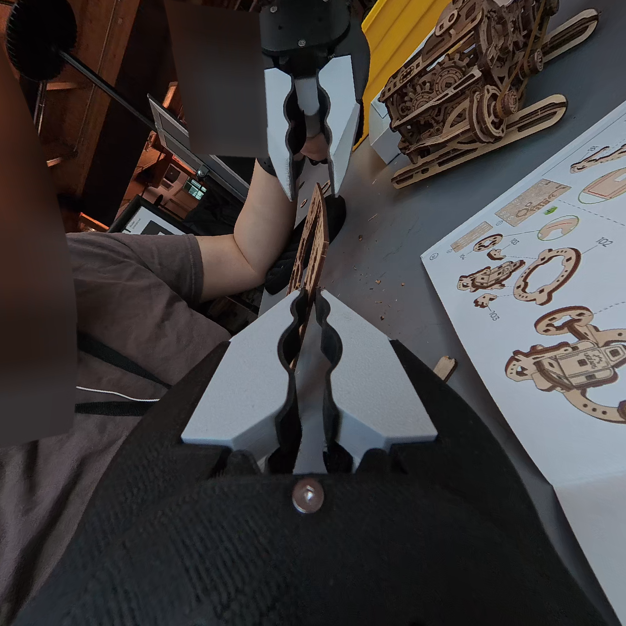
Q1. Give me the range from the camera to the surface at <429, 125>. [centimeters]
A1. 22.3

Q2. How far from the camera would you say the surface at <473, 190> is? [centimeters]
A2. 19.5

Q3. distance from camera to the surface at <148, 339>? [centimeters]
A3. 31.7

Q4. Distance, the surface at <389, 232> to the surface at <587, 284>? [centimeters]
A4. 17.3

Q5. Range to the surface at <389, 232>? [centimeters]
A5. 25.7

